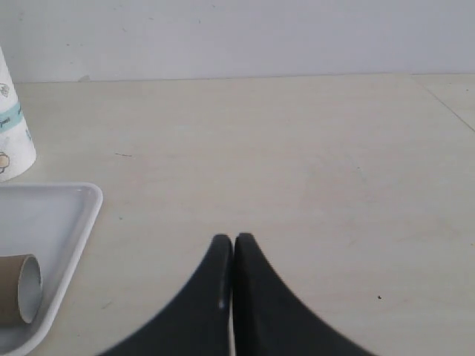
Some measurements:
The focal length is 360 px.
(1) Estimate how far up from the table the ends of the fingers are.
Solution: 15.7 cm.
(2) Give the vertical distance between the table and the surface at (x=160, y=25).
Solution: 9.3 cm.
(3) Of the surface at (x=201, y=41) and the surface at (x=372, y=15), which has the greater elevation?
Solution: The surface at (x=372, y=15).
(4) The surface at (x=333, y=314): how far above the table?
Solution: 0.0 cm.
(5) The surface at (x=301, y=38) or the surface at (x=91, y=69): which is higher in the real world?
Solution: The surface at (x=301, y=38).
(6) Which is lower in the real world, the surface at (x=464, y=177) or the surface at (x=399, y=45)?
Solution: The surface at (x=464, y=177).
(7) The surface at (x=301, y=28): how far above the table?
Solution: 8.3 cm.
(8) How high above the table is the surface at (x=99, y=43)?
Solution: 6.5 cm.
